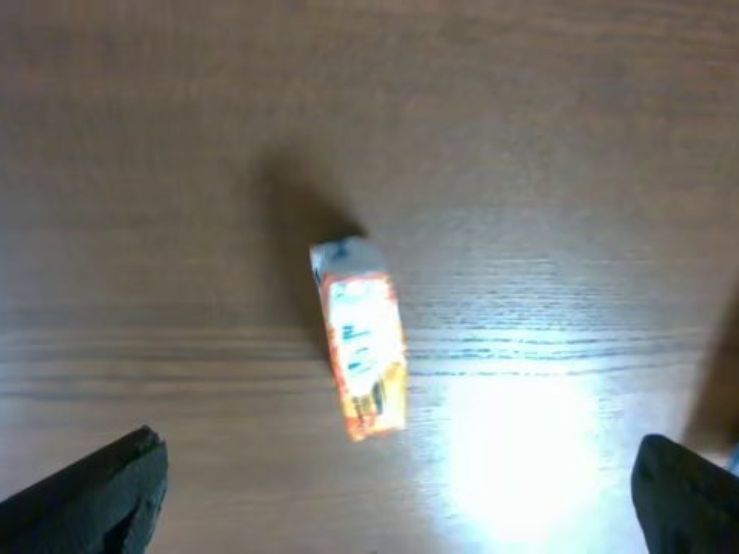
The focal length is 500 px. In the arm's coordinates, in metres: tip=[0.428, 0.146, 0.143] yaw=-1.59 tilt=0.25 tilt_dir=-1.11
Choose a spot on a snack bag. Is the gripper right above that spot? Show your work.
Snack bag: at (359, 300)
Where the gripper would land: (339, 286)
Offset right in the image: about 0.007 m
Offset up in the image: about -0.005 m
Image right, in the arm's axes = (cos(yaw), sin(yaw)) = (cos(-1.59), sin(-1.59)) = (-0.019, -1.000)
Image up, in the arm's axes = (-sin(yaw), cos(yaw)) = (1.000, -0.019)
Move = offset right * image right + offset up * image up = 0.007 * (-0.019, -1.000) + (-0.005) * (1.000, -0.019) = (-0.005, -0.007) m
New position = tip + move = (0.428, 0.146) + (-0.005, -0.007) = (0.423, 0.139) m
Distance to move = sqrt((-0.005)^2 + (-0.007)^2) = 0.009 m
Lined up (within 0.02 m)? 0.009 < 0.02, so yes
